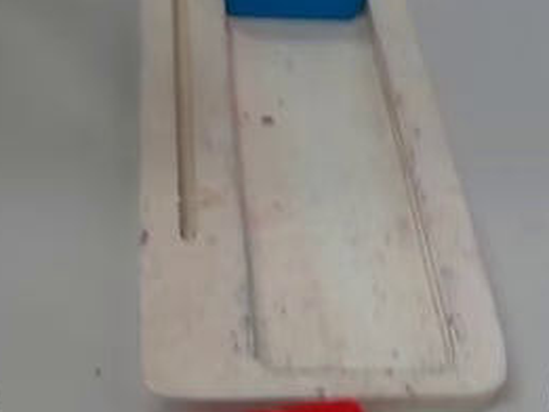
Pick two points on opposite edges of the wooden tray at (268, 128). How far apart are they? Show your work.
Actual span ≈ 5.9 cm
Opposite edges: (141, 128), (442, 128)
Span in pixels = 442 - 141 = 301 px
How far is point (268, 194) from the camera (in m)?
0.153
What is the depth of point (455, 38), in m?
0.184
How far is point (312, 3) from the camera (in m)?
0.181
